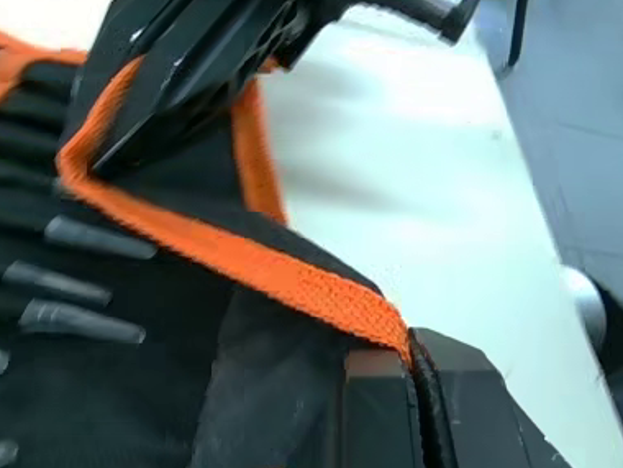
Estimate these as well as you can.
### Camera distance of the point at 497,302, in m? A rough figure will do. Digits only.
0.20

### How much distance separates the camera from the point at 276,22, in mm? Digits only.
175

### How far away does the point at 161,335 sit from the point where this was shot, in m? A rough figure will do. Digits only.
0.16

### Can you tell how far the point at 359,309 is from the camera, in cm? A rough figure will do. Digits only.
9

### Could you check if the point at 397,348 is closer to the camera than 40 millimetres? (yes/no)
No.

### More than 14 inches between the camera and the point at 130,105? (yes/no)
No.

